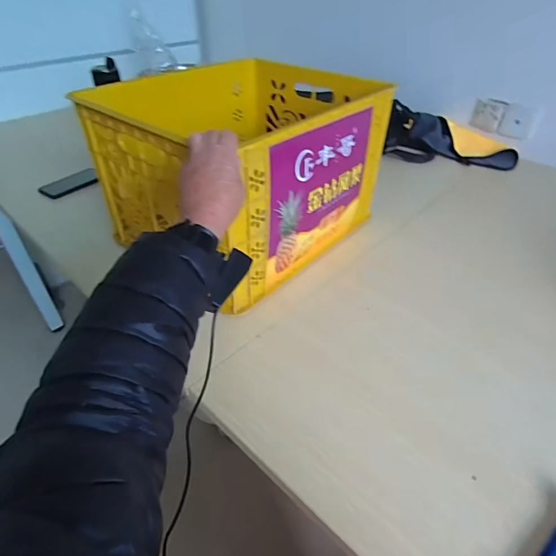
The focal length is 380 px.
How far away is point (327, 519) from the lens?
0.410 m

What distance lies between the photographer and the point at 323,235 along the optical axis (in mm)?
771

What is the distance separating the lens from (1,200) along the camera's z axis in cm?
180.6

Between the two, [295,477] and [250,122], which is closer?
[295,477]

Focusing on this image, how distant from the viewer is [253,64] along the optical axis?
95.9cm

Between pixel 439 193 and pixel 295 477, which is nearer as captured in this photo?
pixel 295 477

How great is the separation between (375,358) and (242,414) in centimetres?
22.1

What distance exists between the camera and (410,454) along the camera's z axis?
475 mm

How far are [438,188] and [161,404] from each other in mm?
1040

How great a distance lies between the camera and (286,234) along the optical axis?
65.1 cm

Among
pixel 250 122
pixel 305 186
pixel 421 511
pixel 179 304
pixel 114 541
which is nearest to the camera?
pixel 114 541

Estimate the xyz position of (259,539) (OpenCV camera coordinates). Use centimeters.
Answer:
(-4.9, 67.9, 99.0)

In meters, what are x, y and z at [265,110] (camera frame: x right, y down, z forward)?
(-0.034, -0.451, 1.028)

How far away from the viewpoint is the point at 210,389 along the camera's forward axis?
1.707 ft

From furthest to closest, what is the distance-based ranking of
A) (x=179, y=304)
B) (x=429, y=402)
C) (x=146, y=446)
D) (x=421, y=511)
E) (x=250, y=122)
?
(x=250, y=122) > (x=429, y=402) > (x=421, y=511) > (x=179, y=304) > (x=146, y=446)

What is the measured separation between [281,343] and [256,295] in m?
0.107

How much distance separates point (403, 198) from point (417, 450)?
717 mm

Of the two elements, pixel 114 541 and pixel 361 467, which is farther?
pixel 361 467

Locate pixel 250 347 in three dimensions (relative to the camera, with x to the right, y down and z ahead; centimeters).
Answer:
(-4.3, 10.8, 59.3)

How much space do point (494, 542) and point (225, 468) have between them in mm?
768

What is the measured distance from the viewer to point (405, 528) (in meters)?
0.411

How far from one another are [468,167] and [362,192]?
569 mm

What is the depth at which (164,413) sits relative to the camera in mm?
297
